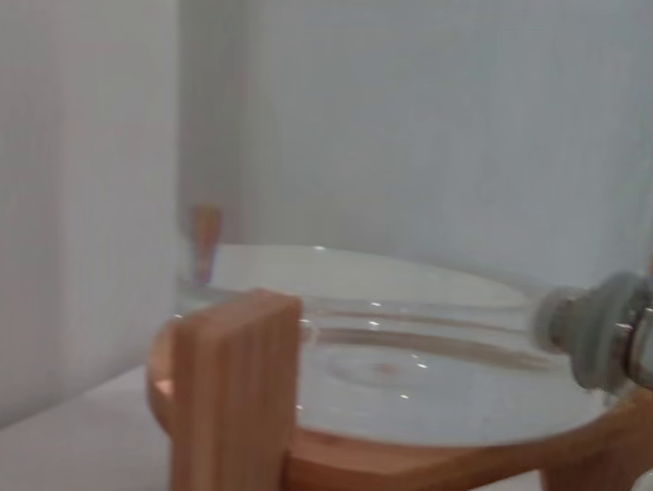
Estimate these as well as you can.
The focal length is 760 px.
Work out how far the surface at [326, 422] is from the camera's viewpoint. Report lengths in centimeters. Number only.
20.1

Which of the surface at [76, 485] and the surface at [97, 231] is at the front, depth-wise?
surface at [76, 485]

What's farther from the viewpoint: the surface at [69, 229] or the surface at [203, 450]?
surface at [69, 229]

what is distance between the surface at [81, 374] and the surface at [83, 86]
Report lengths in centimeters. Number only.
16.7

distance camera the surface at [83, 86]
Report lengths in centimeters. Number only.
40.7

